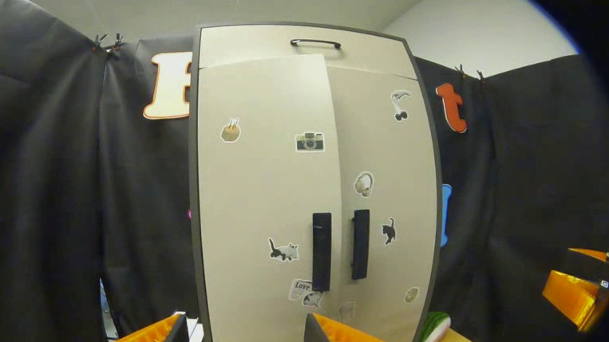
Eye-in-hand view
I need to know: is the point at (338,115) over 1000 millimeters from the camera? Yes or no? No.
The point at (380,68) — depth? The scene depth at the point at (380,68) is 540 millimeters.
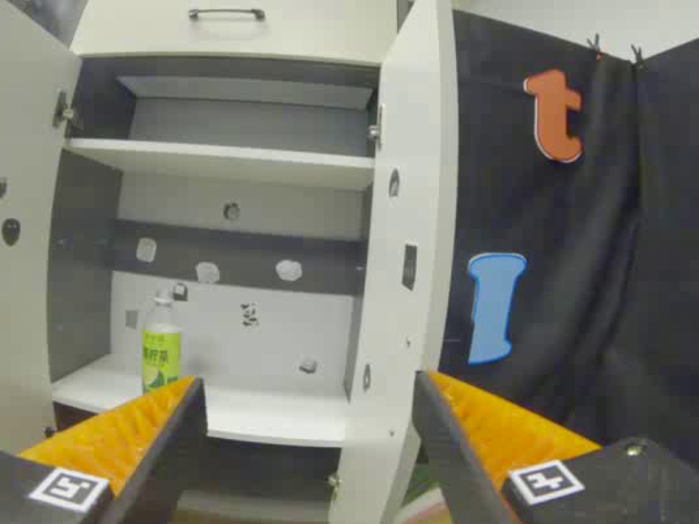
I need to know: is the point at (311,388) over 500 millimeters from the camera? Yes or no? Yes.
The point at (260,237) — depth? The scene depth at the point at (260,237) is 805 millimeters.
